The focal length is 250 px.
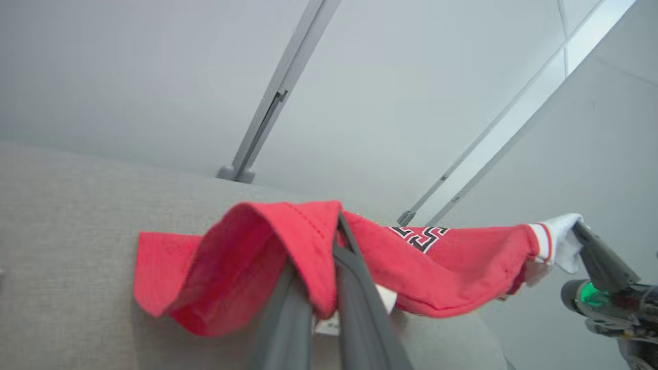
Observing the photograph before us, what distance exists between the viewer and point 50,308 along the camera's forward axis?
0.17 meters

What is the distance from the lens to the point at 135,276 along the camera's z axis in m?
0.22

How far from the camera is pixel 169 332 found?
0.21 metres

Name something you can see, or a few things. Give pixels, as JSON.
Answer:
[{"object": "garment", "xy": [231, 257]}]

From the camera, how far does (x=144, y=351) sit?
189mm

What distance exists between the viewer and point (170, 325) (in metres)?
0.21

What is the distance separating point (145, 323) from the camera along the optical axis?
20.3cm
